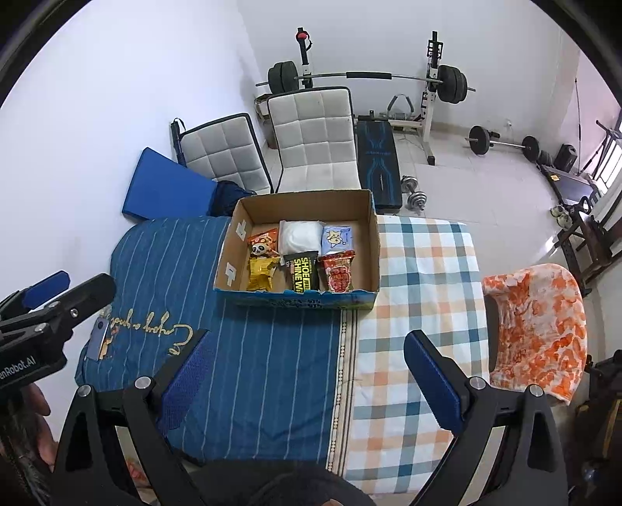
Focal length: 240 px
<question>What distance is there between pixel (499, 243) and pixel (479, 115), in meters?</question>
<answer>1.40</answer>
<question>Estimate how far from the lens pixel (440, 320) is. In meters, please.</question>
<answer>0.47</answer>
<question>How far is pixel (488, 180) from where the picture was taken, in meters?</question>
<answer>1.52</answer>
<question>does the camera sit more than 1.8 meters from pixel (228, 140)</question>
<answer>no</answer>
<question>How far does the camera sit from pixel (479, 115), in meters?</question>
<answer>1.55</answer>
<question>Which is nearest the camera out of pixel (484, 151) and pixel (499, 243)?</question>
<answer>pixel (499, 243)</answer>
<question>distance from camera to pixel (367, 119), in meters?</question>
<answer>1.74</answer>
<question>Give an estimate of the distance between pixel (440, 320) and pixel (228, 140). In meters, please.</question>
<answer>1.07</answer>
